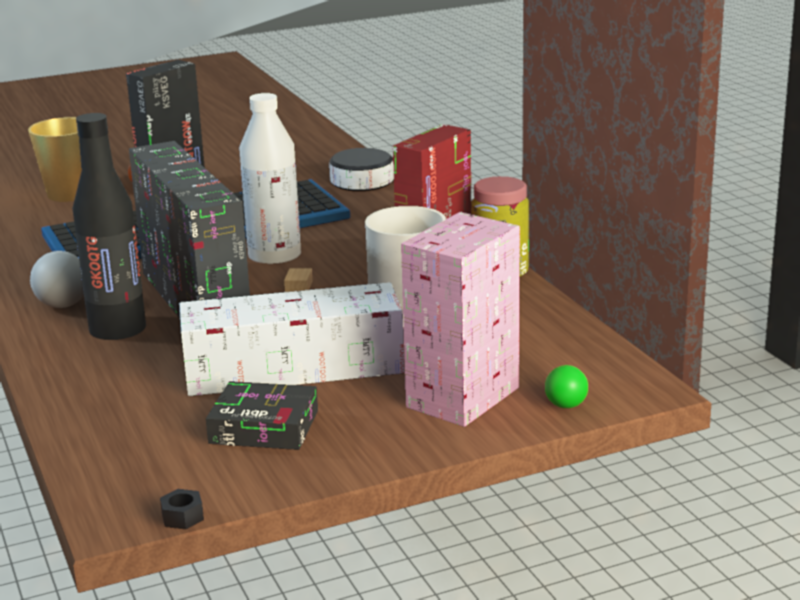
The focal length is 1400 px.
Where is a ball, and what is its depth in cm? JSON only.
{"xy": [566, 386], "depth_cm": 127.0}
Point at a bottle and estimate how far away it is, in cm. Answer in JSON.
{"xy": [106, 238], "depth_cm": 141.0}
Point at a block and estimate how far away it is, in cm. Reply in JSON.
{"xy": [298, 280], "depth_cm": 154.6}
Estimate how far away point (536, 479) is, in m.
2.694
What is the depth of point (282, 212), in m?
1.610
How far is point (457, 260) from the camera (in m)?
1.203
